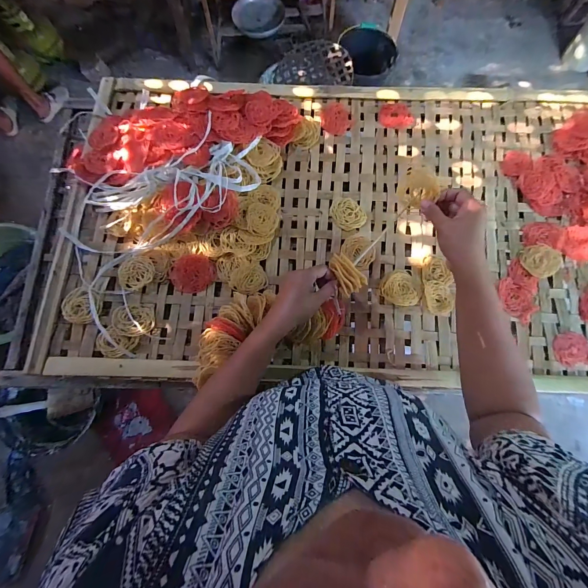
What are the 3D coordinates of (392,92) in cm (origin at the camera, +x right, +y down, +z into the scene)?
(21.0, -42.9, 64.5)

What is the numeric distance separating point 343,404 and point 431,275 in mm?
336

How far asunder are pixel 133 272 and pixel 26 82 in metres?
2.308

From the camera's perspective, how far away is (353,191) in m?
0.609

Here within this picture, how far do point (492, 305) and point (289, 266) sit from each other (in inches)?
13.09

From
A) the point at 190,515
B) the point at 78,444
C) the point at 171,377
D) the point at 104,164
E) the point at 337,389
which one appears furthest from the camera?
the point at 78,444

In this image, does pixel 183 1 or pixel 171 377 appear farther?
pixel 183 1

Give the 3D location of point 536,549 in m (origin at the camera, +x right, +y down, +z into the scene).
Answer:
(0.153, 0.162, 0.191)

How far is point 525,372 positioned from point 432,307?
18.0 cm

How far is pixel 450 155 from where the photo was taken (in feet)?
2.044

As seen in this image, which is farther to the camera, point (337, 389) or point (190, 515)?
point (337, 389)

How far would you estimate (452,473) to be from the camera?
0.258m

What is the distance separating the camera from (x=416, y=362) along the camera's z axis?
1.754 ft

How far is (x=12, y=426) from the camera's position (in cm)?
136.1

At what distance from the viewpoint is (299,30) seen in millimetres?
2043

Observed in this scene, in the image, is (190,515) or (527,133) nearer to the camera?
(190,515)

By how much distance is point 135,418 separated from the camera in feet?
4.384

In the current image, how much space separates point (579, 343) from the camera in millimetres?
534

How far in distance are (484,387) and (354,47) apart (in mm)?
2197

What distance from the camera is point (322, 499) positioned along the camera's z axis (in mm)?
241

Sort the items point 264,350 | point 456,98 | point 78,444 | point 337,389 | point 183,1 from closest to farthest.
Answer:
point 337,389
point 264,350
point 456,98
point 78,444
point 183,1

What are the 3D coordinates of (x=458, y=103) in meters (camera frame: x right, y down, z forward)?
(0.352, -0.407, 0.647)

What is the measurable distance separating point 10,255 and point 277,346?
1804mm
